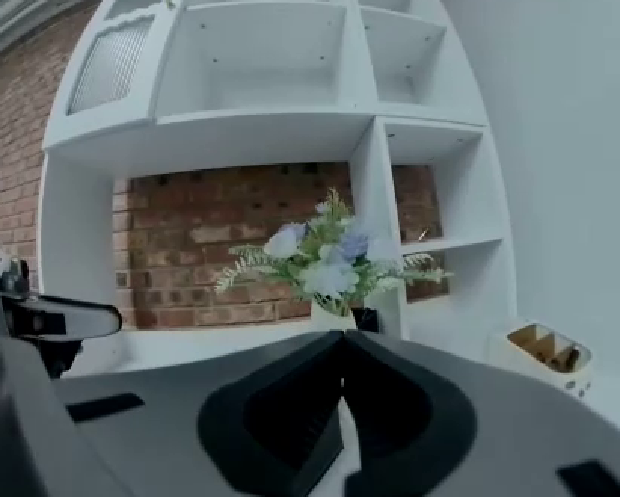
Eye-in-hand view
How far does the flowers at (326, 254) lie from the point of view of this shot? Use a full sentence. The z-distance from the camera to the flowers at (326, 254) is 0.264 m.
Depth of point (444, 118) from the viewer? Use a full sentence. Relative to the camera, point (444, 118) sits at a depth of 0.369 m.
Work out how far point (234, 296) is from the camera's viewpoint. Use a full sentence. Relative to the camera, point (234, 296) sits at a depth of 0.645 m.
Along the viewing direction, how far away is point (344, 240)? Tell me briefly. The image puts point (344, 240) at a depth of 0.262 m.
